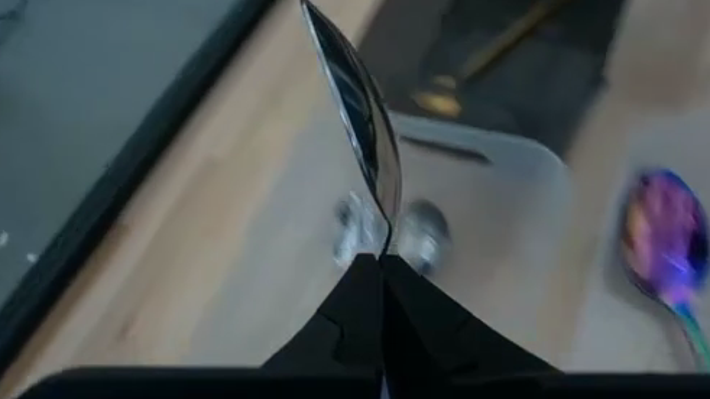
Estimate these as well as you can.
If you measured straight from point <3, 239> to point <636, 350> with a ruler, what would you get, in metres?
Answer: About 1.683 metres apart.
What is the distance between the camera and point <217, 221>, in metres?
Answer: Roughly 0.340 metres from the viewpoint.
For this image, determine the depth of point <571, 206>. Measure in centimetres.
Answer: Maybe 28.5 centimetres.
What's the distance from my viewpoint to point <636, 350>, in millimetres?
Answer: 242 millimetres, roughly.
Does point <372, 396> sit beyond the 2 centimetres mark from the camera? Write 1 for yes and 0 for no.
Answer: 1
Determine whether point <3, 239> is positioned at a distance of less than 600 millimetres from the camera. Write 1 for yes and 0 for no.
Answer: 0
